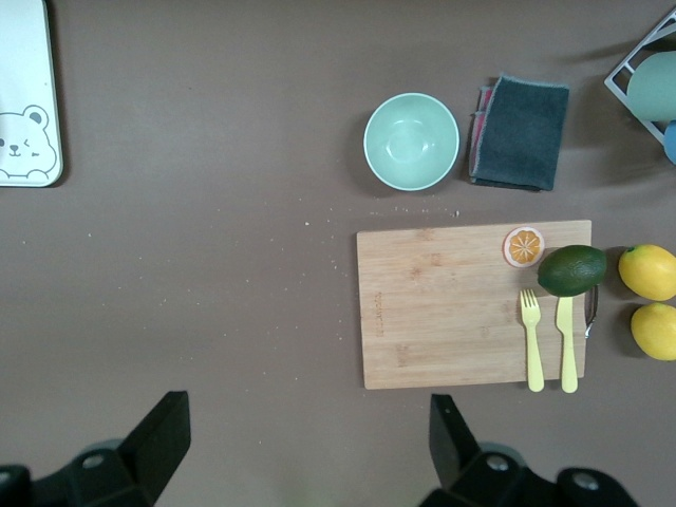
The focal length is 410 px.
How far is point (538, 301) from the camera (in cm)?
58.3
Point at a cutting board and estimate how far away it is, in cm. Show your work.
Pixel: (439, 287)
Edges: (473, 226), (481, 383)
Apparent size = √((481 - 473)² + (383 - 226)²) = 157 px
Actual size ≈ 23.7 cm
Depth = focal length × actual size / apparent size = 410 × 23.7 / 157 = 61.9 cm
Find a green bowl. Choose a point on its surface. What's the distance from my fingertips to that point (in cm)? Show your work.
Where the fingertips would meet: pixel (313, 404), depth ≈ 16.4 cm
Green bowl: pixel (412, 137), depth ≈ 55.2 cm
Ahead = object depth - fingertip depth = 55.2 - 16.4 = 38.8 cm
Right of the fingertips ≈ 10.8 cm
Down from the fingertips ≈ -21.8 cm
Straight-line distance = √(ahead² + right² + down²) = √(38.8² + 10.8² + (-21.8)²) = 45.8 cm
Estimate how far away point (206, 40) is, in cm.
54.9
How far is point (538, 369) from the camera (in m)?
0.60
